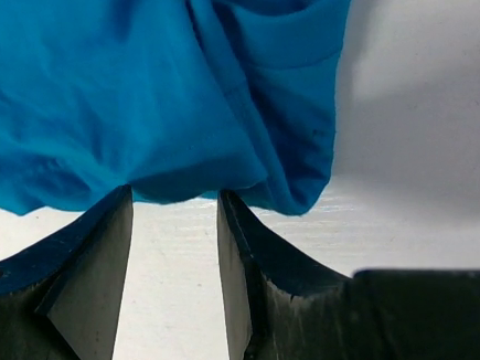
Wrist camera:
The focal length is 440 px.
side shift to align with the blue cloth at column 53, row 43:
5 cm to the left
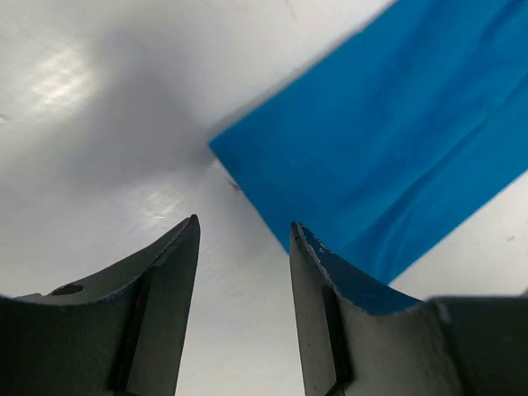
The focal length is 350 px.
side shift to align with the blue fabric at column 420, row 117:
11 cm to the right
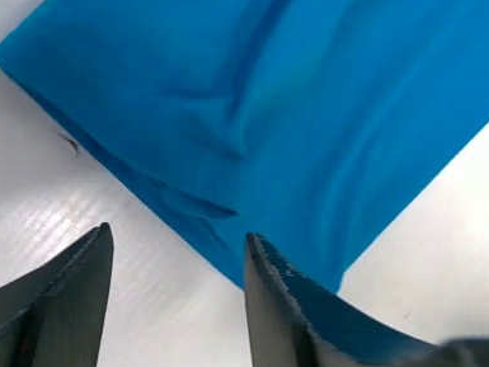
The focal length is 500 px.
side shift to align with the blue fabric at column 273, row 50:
4 cm to the right
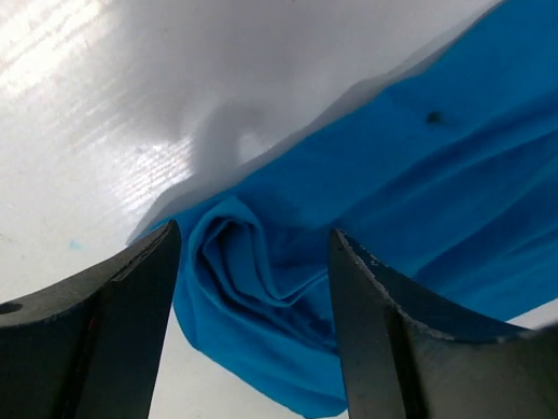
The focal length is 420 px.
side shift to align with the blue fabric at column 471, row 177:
10 cm to the right
